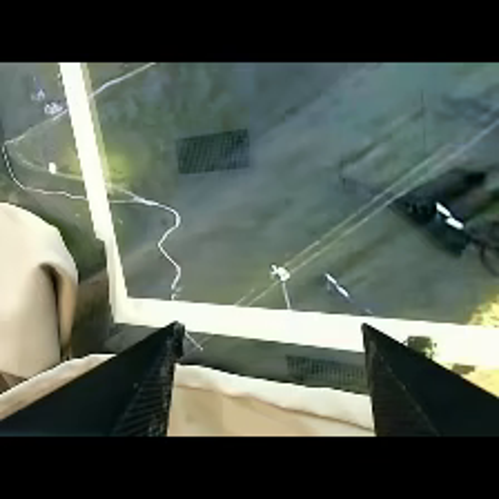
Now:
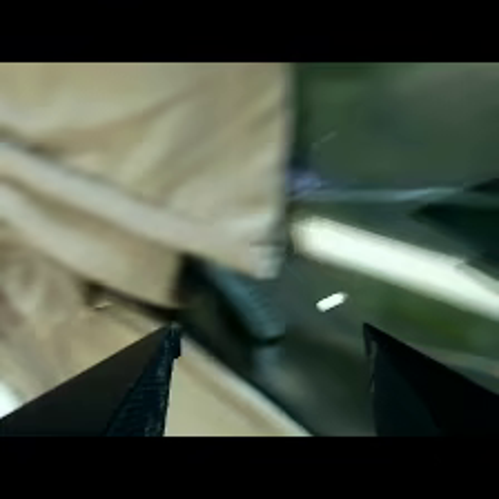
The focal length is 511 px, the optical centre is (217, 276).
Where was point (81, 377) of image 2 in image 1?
on the gripper
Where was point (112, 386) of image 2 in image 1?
on the gripper
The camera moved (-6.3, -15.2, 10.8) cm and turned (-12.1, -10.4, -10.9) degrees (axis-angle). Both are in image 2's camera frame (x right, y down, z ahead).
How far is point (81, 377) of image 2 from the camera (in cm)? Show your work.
In image 1: it moves with the camera, so can't triangulate
Estimated depth ≈ 12.5 cm
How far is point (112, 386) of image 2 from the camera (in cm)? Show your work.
In image 1: it moves with the camera, so can't triangulate
Estimated depth ≈ 11.9 cm
